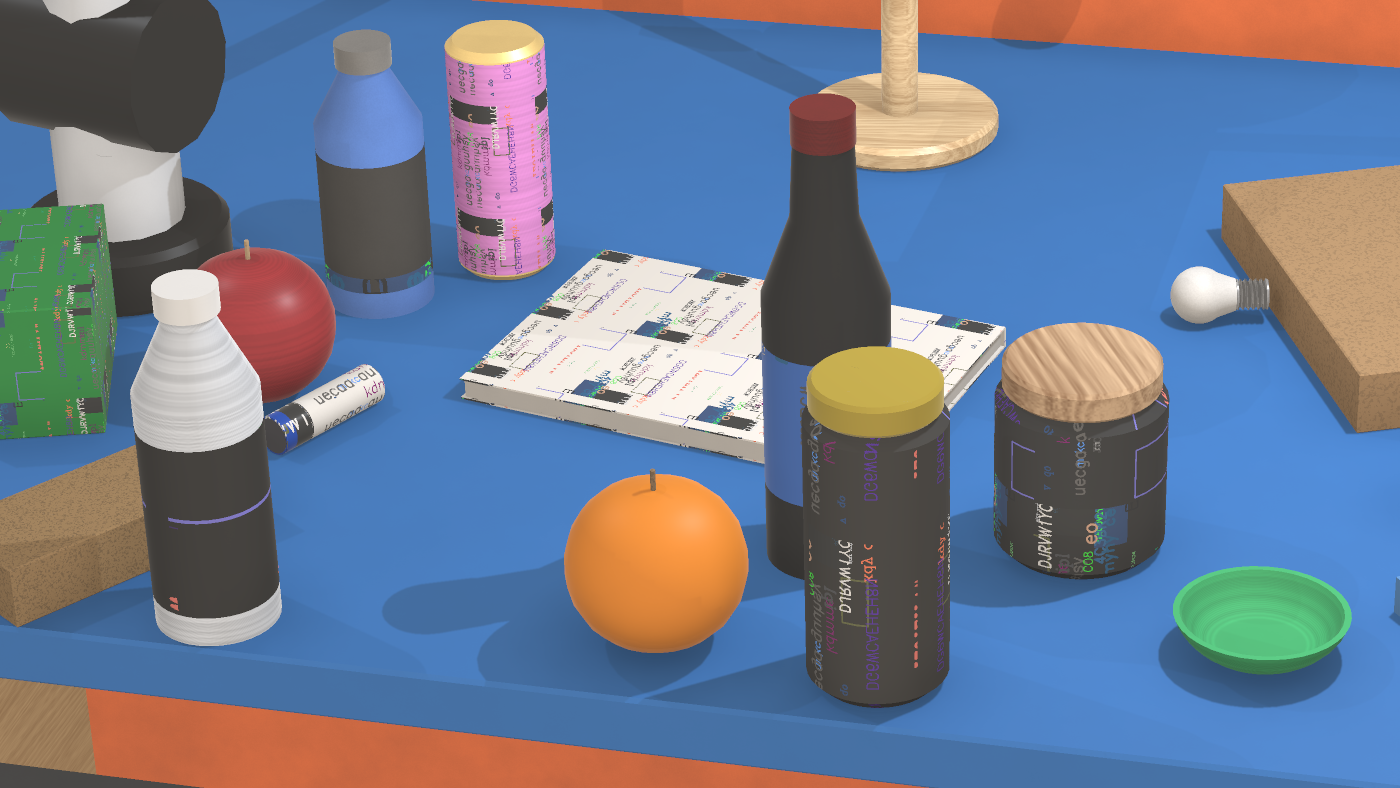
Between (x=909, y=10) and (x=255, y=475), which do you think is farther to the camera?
(x=909, y=10)

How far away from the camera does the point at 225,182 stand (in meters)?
2.222

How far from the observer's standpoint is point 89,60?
2.016m

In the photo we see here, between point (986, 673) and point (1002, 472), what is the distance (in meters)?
0.110

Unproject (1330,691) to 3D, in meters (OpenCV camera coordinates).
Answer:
(0.281, 0.133, 1.724)

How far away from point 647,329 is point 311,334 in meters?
0.181

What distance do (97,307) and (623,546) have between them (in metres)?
0.380

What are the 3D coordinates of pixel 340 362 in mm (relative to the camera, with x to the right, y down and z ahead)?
(-188, -16, 2025)

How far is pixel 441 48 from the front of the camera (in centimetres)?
238.2

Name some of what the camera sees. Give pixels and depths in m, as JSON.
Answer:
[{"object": "bowl", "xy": [1261, 618], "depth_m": 1.771}, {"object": "bottle", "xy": [204, 472], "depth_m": 1.741}]

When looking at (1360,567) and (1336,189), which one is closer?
(1360,567)

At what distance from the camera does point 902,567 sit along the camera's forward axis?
1683 millimetres

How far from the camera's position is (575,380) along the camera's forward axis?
1.975 metres

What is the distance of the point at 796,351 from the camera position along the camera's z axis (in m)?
1.763

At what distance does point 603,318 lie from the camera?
203.4 cm

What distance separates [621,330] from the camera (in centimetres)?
202.2

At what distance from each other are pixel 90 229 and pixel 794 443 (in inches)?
17.13

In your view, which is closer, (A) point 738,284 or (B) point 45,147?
(A) point 738,284
